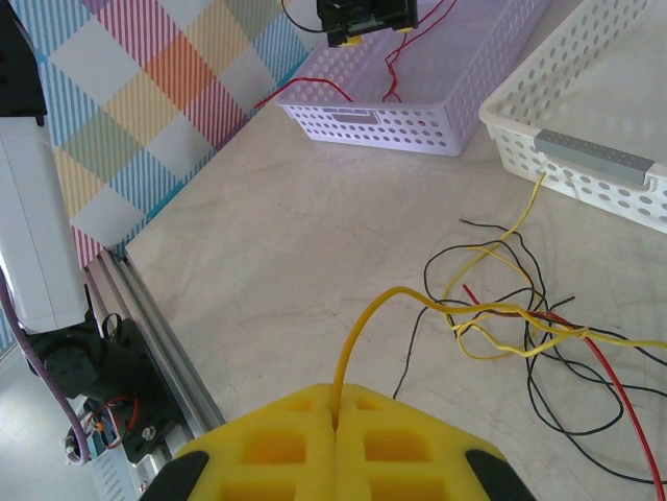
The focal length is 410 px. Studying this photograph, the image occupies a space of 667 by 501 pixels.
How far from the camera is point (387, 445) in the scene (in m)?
0.07

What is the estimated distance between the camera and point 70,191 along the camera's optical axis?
0.65 m

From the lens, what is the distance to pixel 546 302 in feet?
1.06

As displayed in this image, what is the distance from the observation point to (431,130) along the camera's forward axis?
42.7 centimetres

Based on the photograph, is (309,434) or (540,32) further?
(540,32)

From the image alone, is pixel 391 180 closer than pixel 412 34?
Yes

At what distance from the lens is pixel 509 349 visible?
31.6 cm

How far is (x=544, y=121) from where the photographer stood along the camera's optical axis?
41.2 cm

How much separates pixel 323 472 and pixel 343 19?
486 mm

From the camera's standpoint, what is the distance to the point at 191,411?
1.403 ft

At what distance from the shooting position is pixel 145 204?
728mm

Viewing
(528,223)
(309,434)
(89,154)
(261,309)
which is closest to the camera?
(309,434)

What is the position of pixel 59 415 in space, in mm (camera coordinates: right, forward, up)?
(-352, 531, -215)

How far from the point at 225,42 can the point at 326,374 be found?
1.941ft

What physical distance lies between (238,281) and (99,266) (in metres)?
0.33

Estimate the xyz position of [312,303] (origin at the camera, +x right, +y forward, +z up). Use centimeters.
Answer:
(-1.7, 43.5, -5.4)

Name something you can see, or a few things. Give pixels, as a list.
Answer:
- yellow cable (354, 330)

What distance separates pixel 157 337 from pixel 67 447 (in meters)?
0.15
